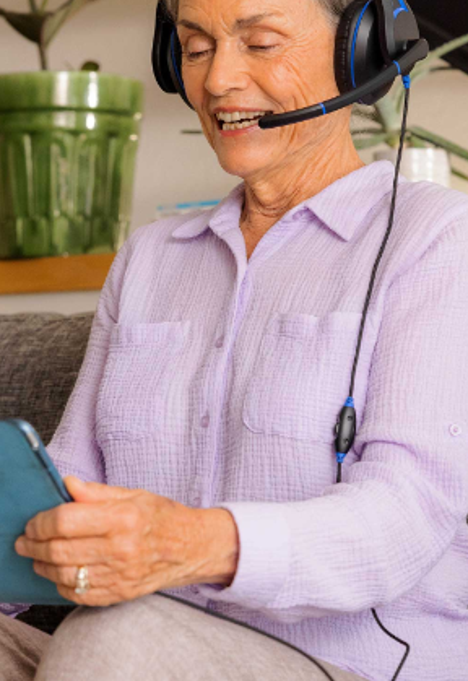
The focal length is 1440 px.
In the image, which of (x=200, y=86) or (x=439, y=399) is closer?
(x=439, y=399)

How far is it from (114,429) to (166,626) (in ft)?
1.17

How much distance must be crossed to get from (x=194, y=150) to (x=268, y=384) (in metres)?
1.77

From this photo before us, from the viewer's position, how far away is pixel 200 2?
1336mm

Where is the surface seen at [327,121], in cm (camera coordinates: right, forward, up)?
(9, 136, 21)

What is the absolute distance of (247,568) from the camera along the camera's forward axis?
101 cm

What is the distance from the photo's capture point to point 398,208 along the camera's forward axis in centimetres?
130

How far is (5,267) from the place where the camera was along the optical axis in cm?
232

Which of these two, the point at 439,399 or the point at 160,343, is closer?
the point at 439,399

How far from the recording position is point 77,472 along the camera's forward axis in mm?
1392

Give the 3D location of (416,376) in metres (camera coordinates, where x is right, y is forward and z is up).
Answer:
(0.15, 1.15, -0.03)

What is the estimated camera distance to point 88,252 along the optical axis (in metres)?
2.35

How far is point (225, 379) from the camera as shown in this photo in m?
1.28

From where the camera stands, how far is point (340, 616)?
3.85 ft

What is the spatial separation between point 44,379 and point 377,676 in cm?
72

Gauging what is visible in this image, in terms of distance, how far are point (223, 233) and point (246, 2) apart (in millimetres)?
221

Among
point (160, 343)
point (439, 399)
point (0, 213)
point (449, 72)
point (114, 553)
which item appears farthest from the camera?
point (449, 72)

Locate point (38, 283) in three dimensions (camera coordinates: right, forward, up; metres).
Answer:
(-0.31, 2.29, 0.09)

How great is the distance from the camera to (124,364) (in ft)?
4.49

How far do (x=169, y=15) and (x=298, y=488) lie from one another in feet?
1.66

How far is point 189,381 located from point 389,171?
281mm

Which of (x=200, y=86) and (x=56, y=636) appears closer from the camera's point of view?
(x=56, y=636)

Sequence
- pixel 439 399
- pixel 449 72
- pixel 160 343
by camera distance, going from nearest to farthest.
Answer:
pixel 439 399, pixel 160 343, pixel 449 72
